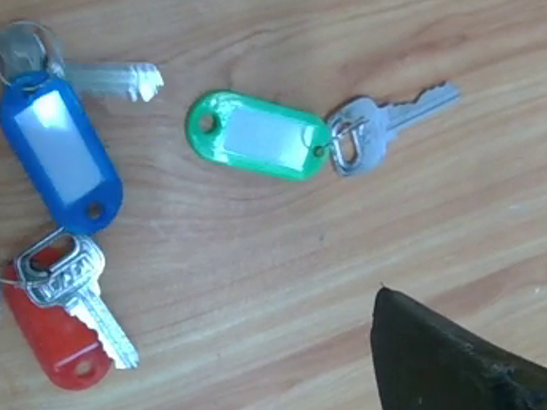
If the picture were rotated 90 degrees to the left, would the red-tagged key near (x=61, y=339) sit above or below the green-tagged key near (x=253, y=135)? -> below
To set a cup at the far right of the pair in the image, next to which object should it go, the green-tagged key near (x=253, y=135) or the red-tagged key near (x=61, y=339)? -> the green-tagged key
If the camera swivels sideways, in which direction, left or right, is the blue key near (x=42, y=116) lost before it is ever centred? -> right
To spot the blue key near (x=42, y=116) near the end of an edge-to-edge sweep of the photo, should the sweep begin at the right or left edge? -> right
